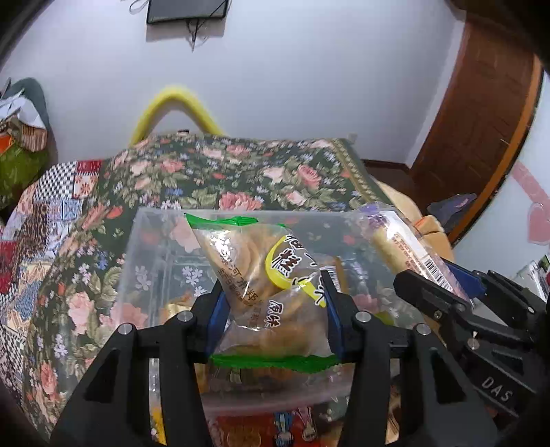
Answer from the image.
Depth estimate for the yellow arch at [176, 96], please. Use centimetres.
88.6
Is the point at [326, 62] less than 74 cm away from where the picture was taken? (Y/N)
N
Estimate the true distance between the yellow arch at [176, 96] and the point at [360, 163]. Use centimetres.
99.6
What depth would a depth sensor at the camera report for the point at [136, 98] in centimetres?
80.7
How far from the camera would you say the point at [360, 163] is in centimetres?
44.6
What's the as-the-crow-flies distance from the point at [326, 62] to the point at [366, 92] in centimetres?
39.6
Tell me the distance from the viewpoint to the point at [366, 92]. Use centimetres.
117.2
I want to know how far the point at [425, 197] is from the camera. Use centimetres.
162.5
